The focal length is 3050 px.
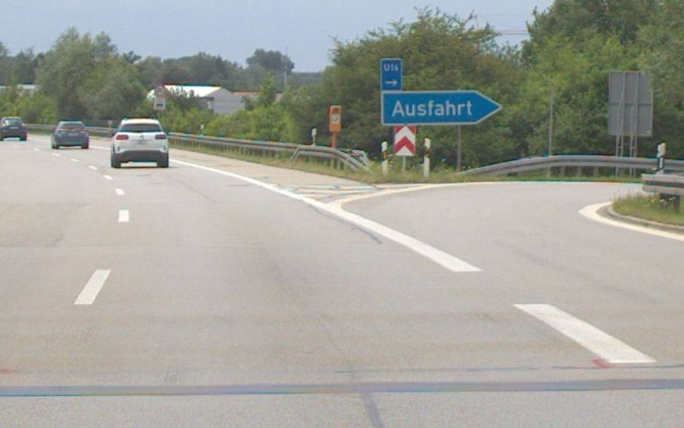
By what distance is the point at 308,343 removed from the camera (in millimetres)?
21759

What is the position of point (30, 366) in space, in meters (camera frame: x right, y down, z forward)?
(-2.03, 0.99, 19.86)

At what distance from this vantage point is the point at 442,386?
18.3 metres

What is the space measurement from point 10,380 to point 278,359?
236cm

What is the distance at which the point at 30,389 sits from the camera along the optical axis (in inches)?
719

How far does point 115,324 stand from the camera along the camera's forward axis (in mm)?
23971

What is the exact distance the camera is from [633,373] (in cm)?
1942

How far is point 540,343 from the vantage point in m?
21.6

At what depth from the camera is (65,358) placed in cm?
2071

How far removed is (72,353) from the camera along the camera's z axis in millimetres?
20808

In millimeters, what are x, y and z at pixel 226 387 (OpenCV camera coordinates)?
(-699, 1041, 18423)

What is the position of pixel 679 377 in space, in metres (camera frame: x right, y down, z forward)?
(2.07, 1.00, 18.80)

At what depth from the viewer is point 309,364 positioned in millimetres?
20011
